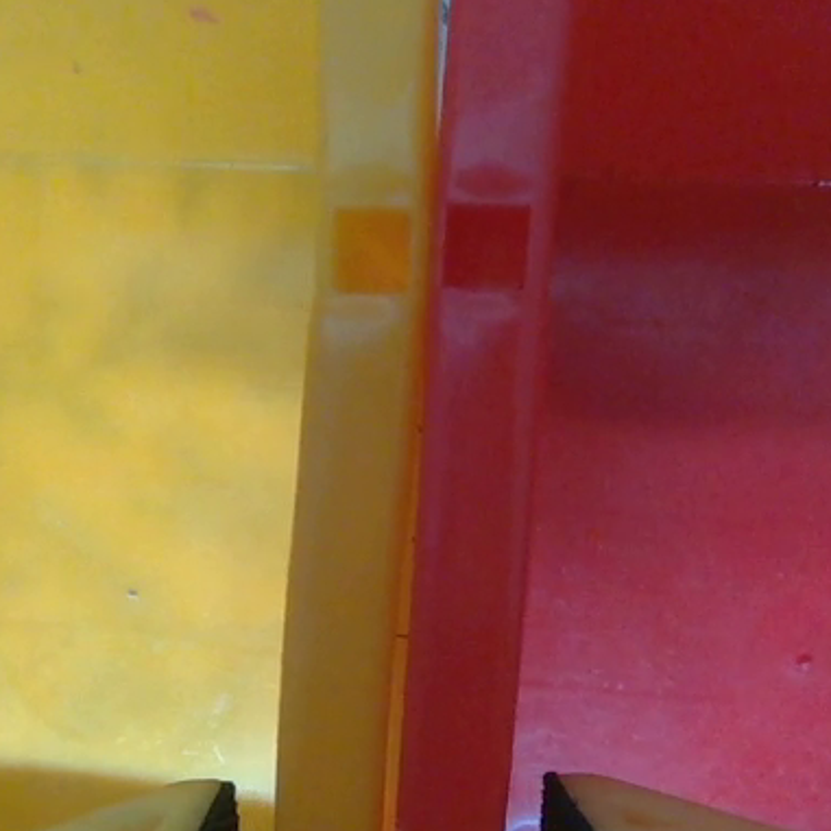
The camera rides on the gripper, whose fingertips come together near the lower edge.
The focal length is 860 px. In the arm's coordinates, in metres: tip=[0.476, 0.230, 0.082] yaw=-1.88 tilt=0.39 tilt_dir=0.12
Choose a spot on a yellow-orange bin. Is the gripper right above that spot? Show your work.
Yellow-orange bin: pixel (88, 450)
Going straight down, the gripper lands at: (390, 816)
Gap right in the image ≈ -0.066 m
Gap up in the image ≈ 0.039 m
Image right, in the arm's axes = (cos(yaw), sin(yaw)) = (cos(-1.88), sin(-1.88)) = (-0.304, -0.953)
Image up, in the arm's axes = (-sin(yaw), cos(yaw)) = (0.953, -0.304)
Move = gap right × image right + gap up × image up = -0.066 × (-0.304, -0.953) + 0.039 × (0.953, -0.304) = (0.057, 0.051) m
New position = tip + move = (0.476, 0.230) + (0.057, 0.051) = (0.533, 0.281) m
Distance to move = √(0.057² + 0.051²) = 0.076 m
Lined up (within 0.02 m)? 0.076 ≥ 0.02, so no
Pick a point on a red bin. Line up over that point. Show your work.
Red bin: pixel (766, 472)
Going straight down, the gripper lands at: (390, 816)
Gap right in the image ≈ 0.054 m
Gap up in the image ≈ 0.034 m
Image right, in the arm's axes = (cos(yaw), sin(yaw)) = (cos(-1.88), sin(-1.88)) = (-0.304, -0.953)
Image up, in the arm's axes = (-sin(yaw), cos(yaw)) = (0.953, -0.304)
Move = gap right × image right + gap up × image up = 0.054 × (-0.304, -0.953) + 0.034 × (0.953, -0.304) = (0.016, -0.062) m
New position = tip + move = (0.476, 0.230) + (0.016, -0.062) = (0.492, 0.168) m
Distance to move = √(0.016² + (-0.062)²) = 0.064 m
Lined up already (within 0.02 m)? 0.064 ≥ 0.02, so no
